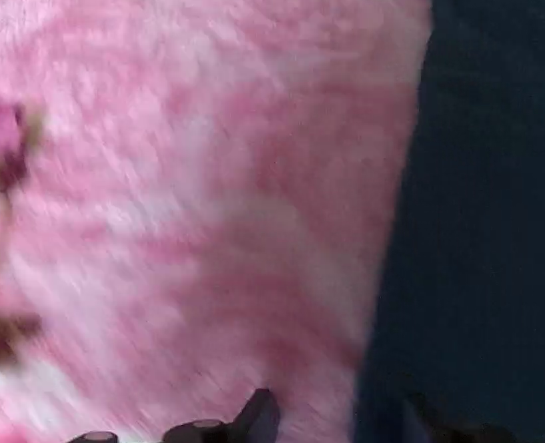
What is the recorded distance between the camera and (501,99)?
0.26m

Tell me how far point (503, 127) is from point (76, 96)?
0.698 ft

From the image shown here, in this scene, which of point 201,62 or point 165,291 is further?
point 201,62

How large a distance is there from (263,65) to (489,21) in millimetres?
175

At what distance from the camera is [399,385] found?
0.17 metres

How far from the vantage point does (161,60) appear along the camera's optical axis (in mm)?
219

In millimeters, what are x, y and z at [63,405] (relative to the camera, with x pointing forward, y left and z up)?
(140, 67, -55)

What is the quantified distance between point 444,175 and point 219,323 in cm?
12.5

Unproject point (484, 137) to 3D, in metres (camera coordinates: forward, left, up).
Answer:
(0.240, -0.108, 0.046)

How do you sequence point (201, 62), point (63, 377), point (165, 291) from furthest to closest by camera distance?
point (201, 62) → point (165, 291) → point (63, 377)

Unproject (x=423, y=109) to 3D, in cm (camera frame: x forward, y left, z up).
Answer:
(24.3, -7.5, 5.9)

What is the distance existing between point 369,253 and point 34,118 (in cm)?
14.9

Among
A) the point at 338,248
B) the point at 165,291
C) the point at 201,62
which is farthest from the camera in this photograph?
the point at 201,62

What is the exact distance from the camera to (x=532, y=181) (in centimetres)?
23.2

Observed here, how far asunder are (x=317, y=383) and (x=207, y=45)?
163 millimetres

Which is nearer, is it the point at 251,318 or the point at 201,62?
the point at 251,318

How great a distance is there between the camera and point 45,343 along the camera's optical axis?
0.15 m

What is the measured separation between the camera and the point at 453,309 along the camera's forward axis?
0.607 feet

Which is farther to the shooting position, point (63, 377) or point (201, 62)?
point (201, 62)

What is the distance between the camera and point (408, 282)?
18.9 cm

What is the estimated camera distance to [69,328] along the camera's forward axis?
0.500 ft

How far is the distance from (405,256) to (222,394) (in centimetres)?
9.2

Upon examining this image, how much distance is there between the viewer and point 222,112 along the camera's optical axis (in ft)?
0.70
